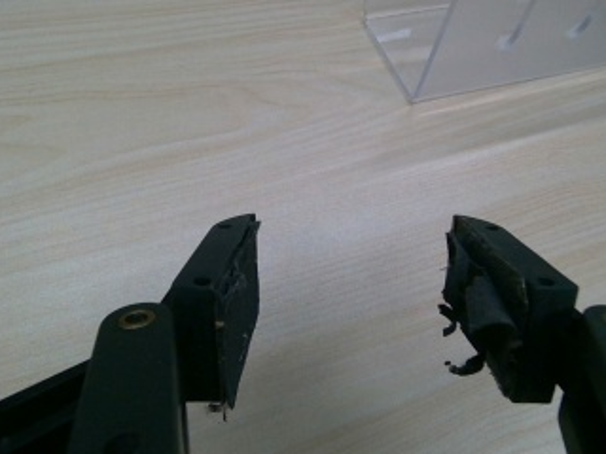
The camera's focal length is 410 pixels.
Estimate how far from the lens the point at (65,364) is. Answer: 139 millimetres.
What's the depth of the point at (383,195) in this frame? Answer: 177 millimetres.
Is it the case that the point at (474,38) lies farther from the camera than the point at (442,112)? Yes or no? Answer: No.
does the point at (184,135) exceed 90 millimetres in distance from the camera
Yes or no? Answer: Yes.
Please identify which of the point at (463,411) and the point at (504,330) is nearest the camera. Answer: The point at (504,330).
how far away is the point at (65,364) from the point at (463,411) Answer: 135 millimetres.
